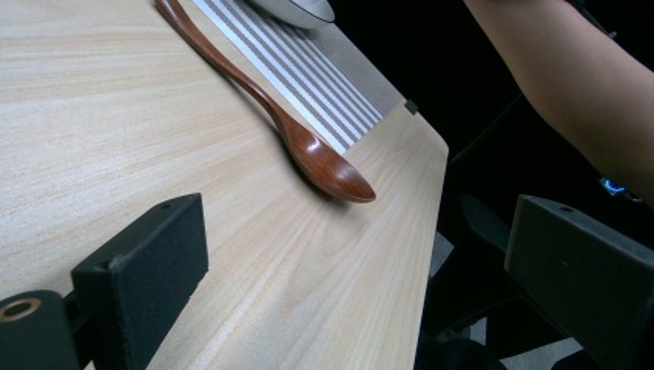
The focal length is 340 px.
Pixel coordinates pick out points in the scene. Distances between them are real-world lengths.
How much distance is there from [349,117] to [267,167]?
143 mm

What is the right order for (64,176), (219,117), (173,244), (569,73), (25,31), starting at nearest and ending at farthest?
(173,244) → (64,176) → (25,31) → (219,117) → (569,73)

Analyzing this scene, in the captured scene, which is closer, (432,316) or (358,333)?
(358,333)

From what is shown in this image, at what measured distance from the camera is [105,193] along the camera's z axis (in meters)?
0.116

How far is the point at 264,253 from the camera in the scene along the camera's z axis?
0.146 meters

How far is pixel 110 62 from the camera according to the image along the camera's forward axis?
155 mm

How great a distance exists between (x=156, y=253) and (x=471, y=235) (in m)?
0.358

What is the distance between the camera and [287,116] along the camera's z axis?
0.209 meters

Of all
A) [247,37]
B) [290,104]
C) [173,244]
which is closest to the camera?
[173,244]

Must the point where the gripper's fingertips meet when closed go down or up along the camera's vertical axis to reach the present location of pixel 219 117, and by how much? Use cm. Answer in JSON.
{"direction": "up", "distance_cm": 4.4}

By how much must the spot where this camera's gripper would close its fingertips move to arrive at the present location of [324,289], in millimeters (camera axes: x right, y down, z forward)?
(-11, 41, 43)

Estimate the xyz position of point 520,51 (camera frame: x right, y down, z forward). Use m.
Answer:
(0.179, -0.124, 0.307)

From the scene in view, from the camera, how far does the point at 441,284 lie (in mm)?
462

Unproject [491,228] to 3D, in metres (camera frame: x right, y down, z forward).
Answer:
(0.190, 0.050, 0.386)

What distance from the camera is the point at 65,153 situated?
115 mm

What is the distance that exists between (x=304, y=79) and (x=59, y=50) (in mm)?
183

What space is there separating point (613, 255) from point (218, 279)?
4.57 inches

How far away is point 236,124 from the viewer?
0.190m

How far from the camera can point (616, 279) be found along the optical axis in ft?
0.219

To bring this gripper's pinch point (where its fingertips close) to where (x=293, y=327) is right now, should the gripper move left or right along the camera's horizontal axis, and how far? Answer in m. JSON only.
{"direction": "left", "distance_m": 0.023}

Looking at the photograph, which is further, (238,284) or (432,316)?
(432,316)

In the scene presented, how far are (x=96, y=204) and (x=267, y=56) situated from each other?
0.199 metres

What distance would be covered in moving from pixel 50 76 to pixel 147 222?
0.107m

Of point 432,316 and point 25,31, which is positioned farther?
point 432,316

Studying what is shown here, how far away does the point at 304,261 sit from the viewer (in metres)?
0.160

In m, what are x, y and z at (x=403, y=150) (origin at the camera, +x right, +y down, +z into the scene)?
(0.080, -0.037, 0.352)

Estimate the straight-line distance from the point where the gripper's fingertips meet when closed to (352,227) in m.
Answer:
0.092
